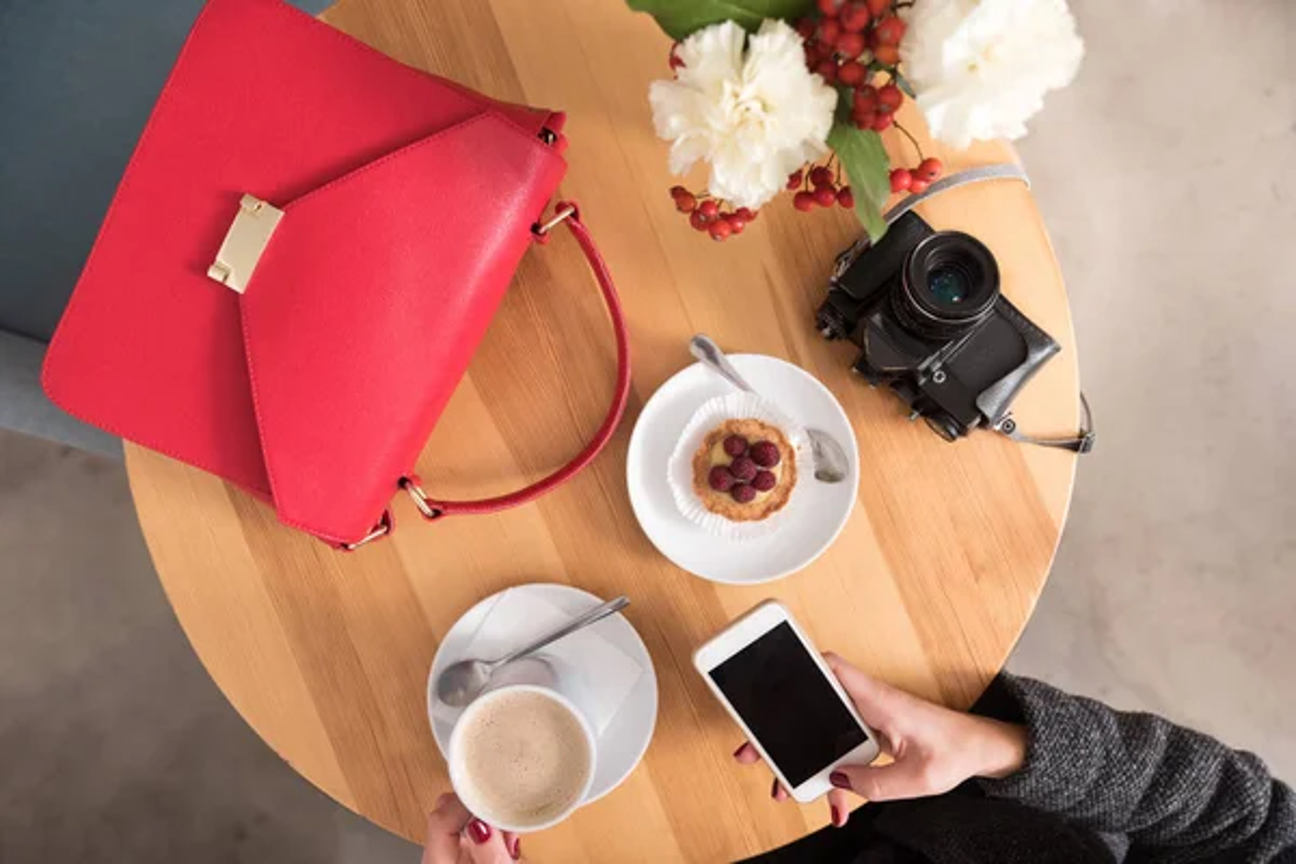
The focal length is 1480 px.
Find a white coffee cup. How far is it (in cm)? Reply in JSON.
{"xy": [521, 757], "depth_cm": 95.9}
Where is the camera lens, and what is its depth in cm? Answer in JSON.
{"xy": [947, 286], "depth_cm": 94.5}
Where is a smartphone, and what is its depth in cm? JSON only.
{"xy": [785, 700], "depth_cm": 96.4}
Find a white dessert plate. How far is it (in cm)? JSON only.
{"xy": [808, 493], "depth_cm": 100.2}
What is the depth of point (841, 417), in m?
0.990
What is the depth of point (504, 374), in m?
1.027
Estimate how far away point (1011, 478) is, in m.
1.012
